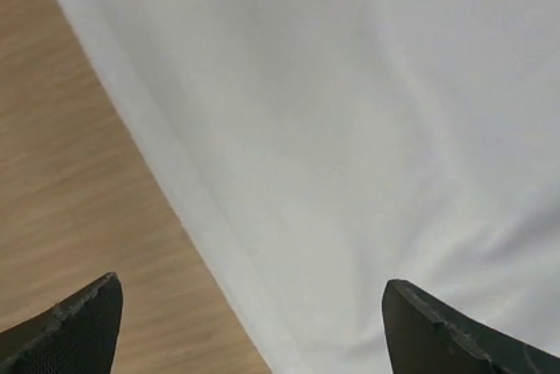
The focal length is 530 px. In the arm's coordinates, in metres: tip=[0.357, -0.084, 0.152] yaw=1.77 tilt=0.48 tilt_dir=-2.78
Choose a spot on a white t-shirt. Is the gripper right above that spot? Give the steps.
White t-shirt: pixel (429, 93)
Where the gripper would land: (280, 155)
Offset right in the picture ~ 0.073 m
Offset up in the picture ~ 0.034 m
Picture right, in the arm's axes = (cos(yaw), sin(yaw)) = (cos(1.77), sin(1.77)) = (-0.198, 0.980)
Picture up, in the arm's axes = (-sin(yaw), cos(yaw)) = (-0.980, -0.198)
Move = offset right * picture right + offset up * picture up = 0.073 * (-0.198, 0.980) + 0.034 * (-0.980, -0.198) = (-0.048, 0.065) m
New position = tip + move = (0.357, -0.084) + (-0.048, 0.065) = (0.309, -0.019) m
Length of the move = sqrt((-0.048)**2 + 0.065**2) = 0.081 m
Lined up (within 0.02 m)? 0.081 >= 0.02, so no
